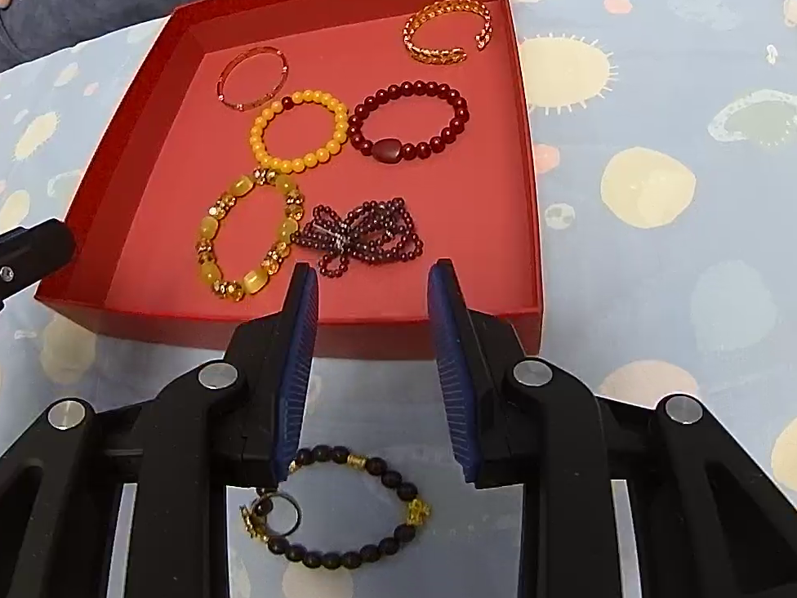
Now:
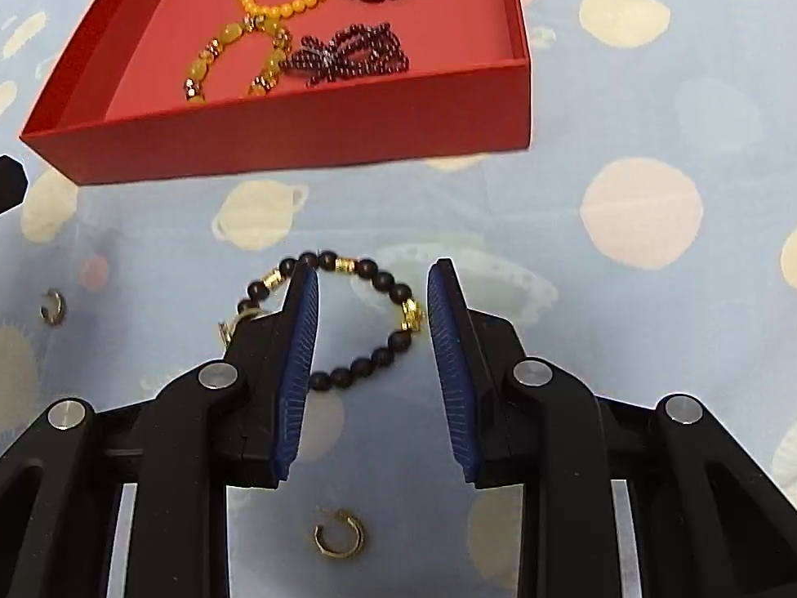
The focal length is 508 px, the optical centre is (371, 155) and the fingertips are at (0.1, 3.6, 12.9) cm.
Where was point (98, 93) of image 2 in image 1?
[111, 237]
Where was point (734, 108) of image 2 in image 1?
[751, 296]
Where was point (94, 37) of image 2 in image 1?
[103, 180]
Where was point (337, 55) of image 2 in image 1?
[350, 238]
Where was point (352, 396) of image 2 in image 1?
[360, 576]
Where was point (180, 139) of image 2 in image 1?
[193, 322]
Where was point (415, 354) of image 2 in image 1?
[418, 543]
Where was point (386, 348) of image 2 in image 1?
[392, 538]
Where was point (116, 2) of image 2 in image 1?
[126, 134]
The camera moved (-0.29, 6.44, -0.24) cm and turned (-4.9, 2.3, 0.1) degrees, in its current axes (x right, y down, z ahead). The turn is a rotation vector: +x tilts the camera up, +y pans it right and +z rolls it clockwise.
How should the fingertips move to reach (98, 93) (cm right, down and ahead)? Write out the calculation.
Match in image 1: (111, 237)
Lens distortion: too large to triangulate
Depth ≈ 27.2 cm
Right of the camera ≈ -16.4 cm
Down from the camera ≈ -3.7 cm
Offset = (right, down, depth) - fingertips = (-16.4, -3.7, 27.2) - (0.1, 3.6, 12.9) = (-16.5, -7.3, 14.3) cm
Between the fingers? no
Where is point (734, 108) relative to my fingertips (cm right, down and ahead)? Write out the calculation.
Match in image 1: (751, 296)
Lens distortion: too large to triangulate
Depth ≈ 17.6 cm
Right of the camera ≈ 15.6 cm
Down from the camera ≈ -2.0 cm
Offset = (right, down, depth) - fingertips = (15.6, -2.0, 17.6) - (0.1, 3.6, 12.9) = (15.5, -5.6, 4.7) cm
Between the fingers? no
